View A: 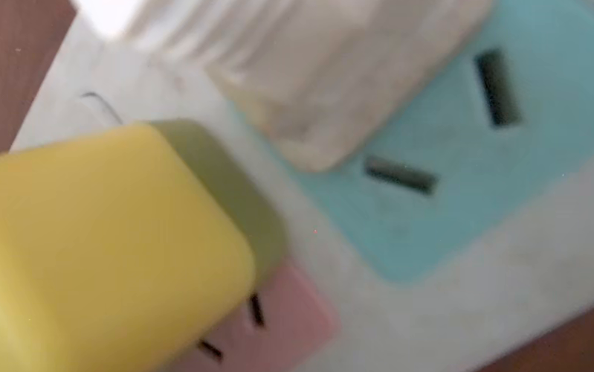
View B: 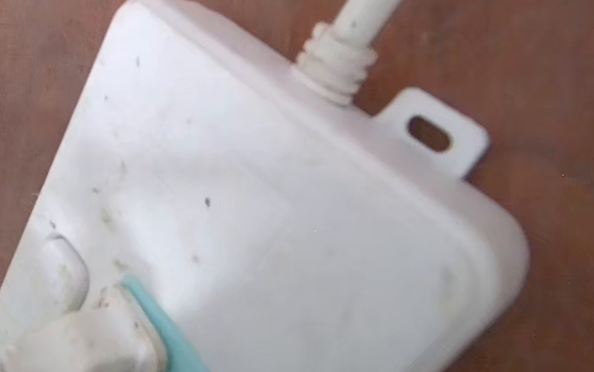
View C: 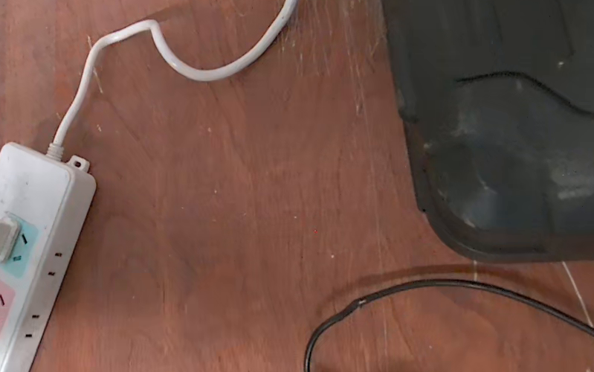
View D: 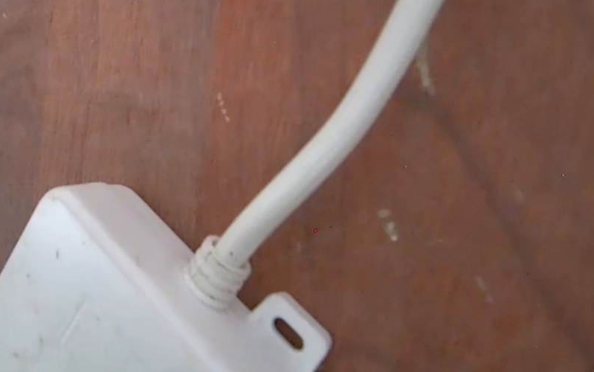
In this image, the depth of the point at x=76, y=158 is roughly fourteen centimetres.
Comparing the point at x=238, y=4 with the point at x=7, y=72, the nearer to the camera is the point at x=238, y=4.
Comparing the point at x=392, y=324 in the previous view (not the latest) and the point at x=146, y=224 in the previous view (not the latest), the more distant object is the point at x=146, y=224 in the previous view (not the latest).
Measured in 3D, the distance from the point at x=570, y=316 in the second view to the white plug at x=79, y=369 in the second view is eight centimetres.
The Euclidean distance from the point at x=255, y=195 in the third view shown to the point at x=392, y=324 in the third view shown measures nine centimetres.
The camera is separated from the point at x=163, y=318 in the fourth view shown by nine centimetres.
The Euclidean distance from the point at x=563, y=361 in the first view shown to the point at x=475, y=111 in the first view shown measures four centimetres.
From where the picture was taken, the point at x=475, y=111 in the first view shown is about seven centimetres away.
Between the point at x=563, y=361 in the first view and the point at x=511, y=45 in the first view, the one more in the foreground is the point at x=511, y=45 in the first view.
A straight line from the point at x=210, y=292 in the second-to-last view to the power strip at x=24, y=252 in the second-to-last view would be thirteen centimetres long.
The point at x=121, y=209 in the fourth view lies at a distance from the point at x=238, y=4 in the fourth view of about five centimetres.
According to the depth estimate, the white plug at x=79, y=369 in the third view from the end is eight centimetres from the camera.
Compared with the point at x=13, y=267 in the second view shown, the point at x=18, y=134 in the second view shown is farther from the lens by five centimetres.
